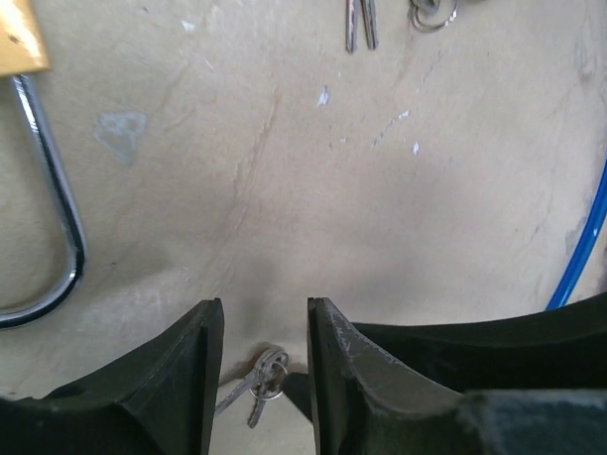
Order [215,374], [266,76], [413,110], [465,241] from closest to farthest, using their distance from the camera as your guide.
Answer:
[215,374]
[266,76]
[413,110]
[465,241]

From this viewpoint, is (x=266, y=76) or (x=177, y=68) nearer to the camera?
(x=177, y=68)

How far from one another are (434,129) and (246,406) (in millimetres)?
175

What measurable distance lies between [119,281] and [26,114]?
0.063m

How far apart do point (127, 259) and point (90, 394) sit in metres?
0.088

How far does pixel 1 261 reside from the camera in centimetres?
12.4

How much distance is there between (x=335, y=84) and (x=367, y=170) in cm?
4.6

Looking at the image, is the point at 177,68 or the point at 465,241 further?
the point at 465,241

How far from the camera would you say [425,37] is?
8.27 inches

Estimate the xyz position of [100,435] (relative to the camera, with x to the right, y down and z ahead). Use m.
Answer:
(-0.025, 0.026, 0.051)

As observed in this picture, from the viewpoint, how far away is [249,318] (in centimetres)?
19.1

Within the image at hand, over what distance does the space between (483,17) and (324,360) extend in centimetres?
21.4

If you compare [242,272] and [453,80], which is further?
[453,80]

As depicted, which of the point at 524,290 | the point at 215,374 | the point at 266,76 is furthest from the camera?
the point at 524,290

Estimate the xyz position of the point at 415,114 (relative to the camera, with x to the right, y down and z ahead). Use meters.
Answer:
(0.057, -0.058, 0.222)

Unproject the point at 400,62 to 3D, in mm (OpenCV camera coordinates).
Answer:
(46, -78, 204)

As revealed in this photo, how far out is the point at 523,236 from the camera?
0.343m

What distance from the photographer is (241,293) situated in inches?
7.28

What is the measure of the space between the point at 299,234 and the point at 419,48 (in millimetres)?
108

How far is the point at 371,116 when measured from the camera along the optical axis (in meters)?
0.202

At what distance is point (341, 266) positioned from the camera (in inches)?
8.66

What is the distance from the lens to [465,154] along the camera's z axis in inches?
10.25

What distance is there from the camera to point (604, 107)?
14.53 inches
